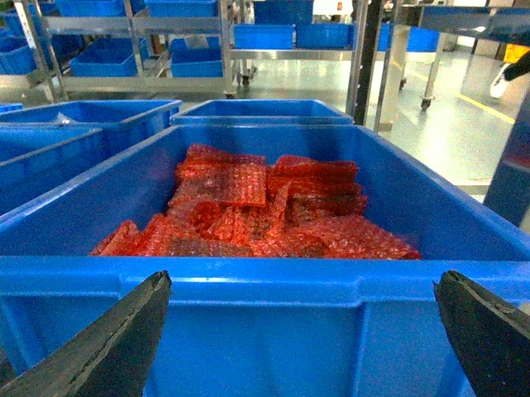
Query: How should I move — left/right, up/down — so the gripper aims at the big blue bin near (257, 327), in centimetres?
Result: About 1.8 cm to the left and 8.3 cm down.
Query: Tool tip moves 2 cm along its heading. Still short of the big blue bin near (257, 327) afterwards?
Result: Yes.
